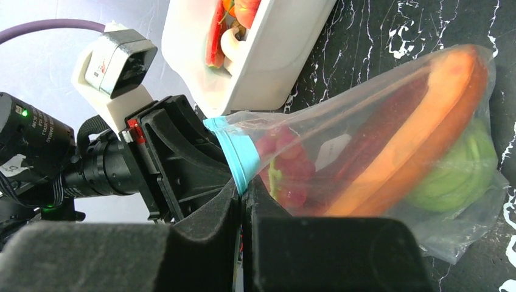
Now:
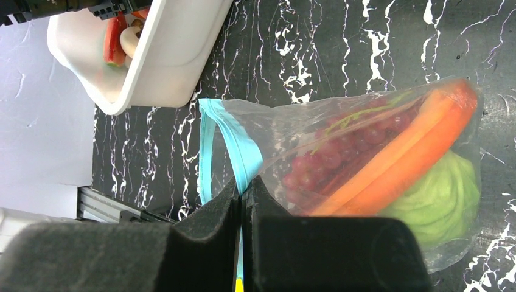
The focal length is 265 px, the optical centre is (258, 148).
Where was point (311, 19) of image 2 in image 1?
[441, 13]
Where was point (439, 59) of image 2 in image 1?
out of view
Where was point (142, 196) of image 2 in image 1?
hidden
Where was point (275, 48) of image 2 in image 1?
[388, 49]
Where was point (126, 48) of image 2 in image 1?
[226, 50]
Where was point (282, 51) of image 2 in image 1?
[396, 53]
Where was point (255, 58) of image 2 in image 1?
[361, 61]
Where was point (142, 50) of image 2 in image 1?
[245, 57]
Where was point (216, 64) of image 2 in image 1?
[315, 66]
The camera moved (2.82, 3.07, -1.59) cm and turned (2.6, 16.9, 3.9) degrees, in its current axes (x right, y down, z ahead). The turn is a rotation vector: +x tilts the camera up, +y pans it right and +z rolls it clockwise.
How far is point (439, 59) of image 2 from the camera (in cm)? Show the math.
Match in image 1: out of view, so can't triangulate
Estimated depth ≈ 28.8 cm
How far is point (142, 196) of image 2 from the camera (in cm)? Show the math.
Match in image 1: hidden, so can't triangulate
Estimated depth ≈ 59.1 cm
